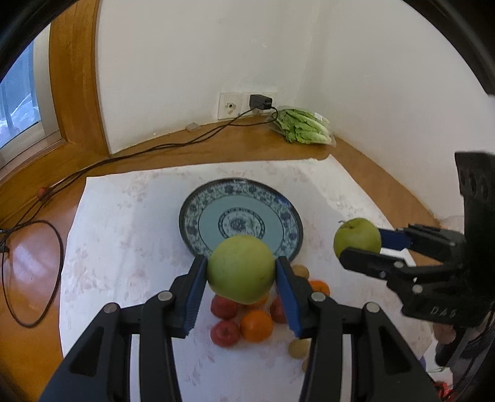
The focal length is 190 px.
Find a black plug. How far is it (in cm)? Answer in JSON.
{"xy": [260, 101], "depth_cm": 52.3}
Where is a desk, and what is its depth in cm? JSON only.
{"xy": [217, 148], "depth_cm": 43.2}
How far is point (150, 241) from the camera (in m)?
0.235
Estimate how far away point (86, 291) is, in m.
0.165
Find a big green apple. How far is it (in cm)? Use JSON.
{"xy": [240, 269], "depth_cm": 10.2}
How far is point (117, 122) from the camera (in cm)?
33.1
